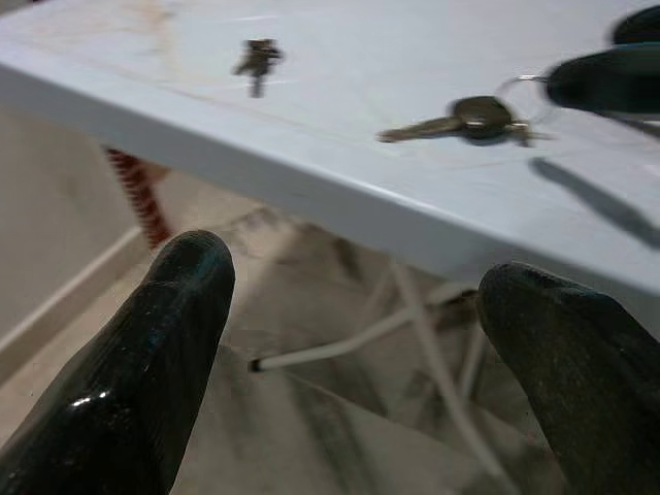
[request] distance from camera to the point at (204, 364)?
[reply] 82 millimeters.
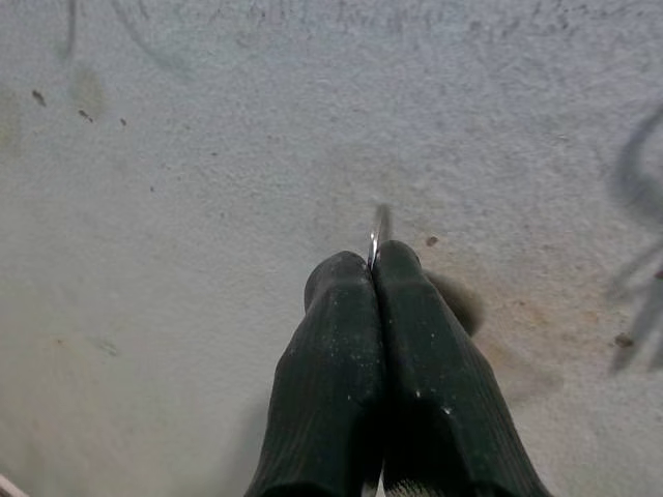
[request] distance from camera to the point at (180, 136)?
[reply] 169 millimeters.
